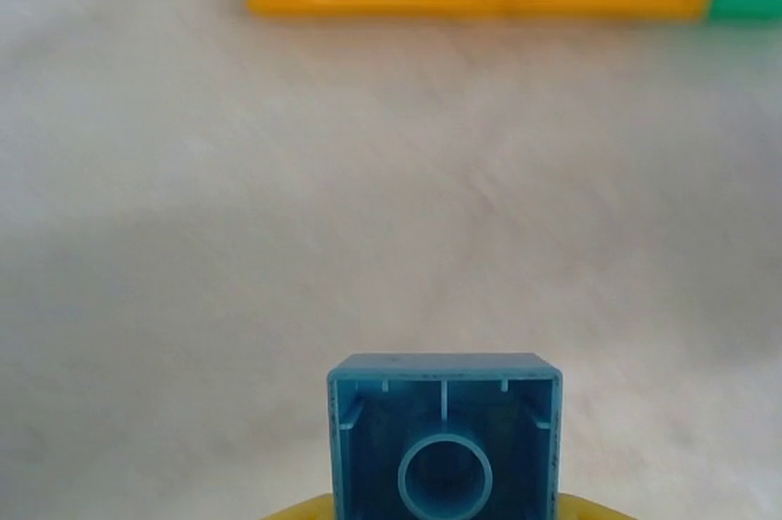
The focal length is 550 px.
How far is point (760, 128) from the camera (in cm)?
33.8
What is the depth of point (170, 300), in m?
0.218
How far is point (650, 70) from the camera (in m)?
0.323
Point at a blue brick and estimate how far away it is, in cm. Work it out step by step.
Position in the image: (445, 440)
Edges: (335, 504), (554, 504)
Size in the image = 554 − 335 = 219 px
Real size ≈ 3.0 cm
Depth = focal length × real size ÷ size in the image = 550 × 3.0 ÷ 219 = 7.5 cm
